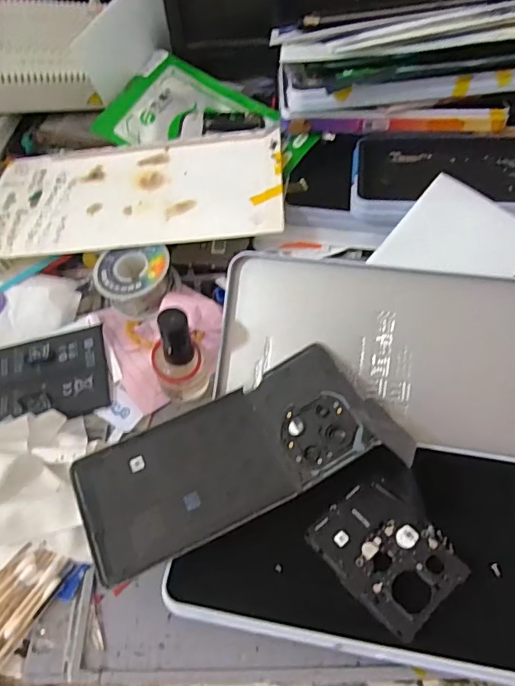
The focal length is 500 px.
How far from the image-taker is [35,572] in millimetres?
258

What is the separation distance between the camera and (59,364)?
1.097ft

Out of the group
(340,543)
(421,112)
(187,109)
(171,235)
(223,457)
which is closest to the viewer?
(340,543)

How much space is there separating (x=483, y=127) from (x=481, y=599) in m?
0.34

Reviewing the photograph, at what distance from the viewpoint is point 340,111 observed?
0.39 meters

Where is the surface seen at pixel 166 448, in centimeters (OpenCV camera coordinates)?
(-5.0, 5.9, 27.6)

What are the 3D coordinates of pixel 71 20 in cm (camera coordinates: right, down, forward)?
(-17.0, -29.6, 45.5)

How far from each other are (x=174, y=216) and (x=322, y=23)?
0.18 m

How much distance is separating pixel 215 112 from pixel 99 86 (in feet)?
0.34

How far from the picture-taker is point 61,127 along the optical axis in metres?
0.44

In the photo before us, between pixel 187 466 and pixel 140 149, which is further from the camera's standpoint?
pixel 140 149

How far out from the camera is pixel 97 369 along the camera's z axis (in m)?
0.33

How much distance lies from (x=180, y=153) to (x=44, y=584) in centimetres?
32.0

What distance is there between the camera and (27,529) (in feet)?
0.86

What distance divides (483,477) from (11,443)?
0.862ft

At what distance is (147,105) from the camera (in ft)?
1.41

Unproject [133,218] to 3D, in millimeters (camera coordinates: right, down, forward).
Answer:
(-92, -92, 368)

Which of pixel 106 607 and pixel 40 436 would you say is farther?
pixel 40 436

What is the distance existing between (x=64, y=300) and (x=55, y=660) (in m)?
0.23

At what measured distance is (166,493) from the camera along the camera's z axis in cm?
26.0

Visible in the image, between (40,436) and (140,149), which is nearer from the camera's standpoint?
(40,436)

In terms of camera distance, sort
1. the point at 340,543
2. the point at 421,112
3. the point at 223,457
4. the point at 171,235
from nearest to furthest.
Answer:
the point at 340,543, the point at 223,457, the point at 171,235, the point at 421,112

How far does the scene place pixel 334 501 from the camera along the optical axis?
263 millimetres
